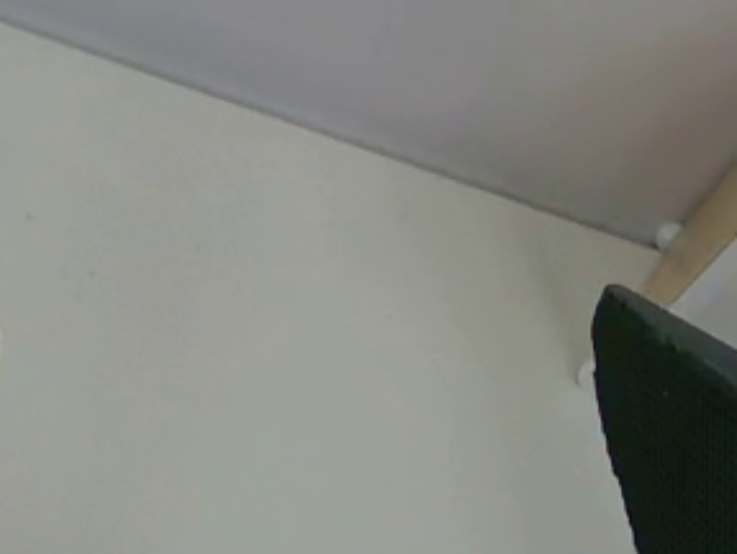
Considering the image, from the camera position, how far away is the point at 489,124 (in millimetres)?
990

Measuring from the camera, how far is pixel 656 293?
3.025 feet

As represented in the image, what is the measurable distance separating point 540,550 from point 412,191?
0.362 m

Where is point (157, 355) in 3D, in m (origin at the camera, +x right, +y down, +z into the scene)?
(-0.143, 0.052, 0.683)

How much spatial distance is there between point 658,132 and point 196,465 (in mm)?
601

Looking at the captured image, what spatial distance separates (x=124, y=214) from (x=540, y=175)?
18.12 inches

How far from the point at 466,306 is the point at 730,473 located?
0.761m

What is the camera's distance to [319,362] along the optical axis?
0.745 meters

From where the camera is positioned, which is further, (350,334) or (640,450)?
(350,334)

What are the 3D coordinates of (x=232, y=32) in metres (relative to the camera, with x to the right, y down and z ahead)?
(-0.125, -0.225, 0.902)

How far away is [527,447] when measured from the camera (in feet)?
2.564

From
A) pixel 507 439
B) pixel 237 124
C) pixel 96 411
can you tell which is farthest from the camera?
pixel 237 124

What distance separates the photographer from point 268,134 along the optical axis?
0.911 metres

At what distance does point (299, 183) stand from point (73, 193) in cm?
21.1

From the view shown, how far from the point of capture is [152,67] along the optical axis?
2.994ft

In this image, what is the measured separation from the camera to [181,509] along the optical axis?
2.007ft

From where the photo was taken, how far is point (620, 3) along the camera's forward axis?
910 millimetres

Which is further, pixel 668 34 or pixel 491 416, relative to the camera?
pixel 668 34

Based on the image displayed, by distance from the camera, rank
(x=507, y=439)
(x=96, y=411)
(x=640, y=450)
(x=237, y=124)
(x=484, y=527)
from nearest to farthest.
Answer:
(x=640, y=450)
(x=96, y=411)
(x=484, y=527)
(x=507, y=439)
(x=237, y=124)

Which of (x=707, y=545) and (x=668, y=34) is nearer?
(x=707, y=545)

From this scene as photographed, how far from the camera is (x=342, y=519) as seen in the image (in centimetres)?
66.1

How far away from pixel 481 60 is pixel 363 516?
1.517 feet

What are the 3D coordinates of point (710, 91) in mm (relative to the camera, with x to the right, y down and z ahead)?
(328, -181, 981)
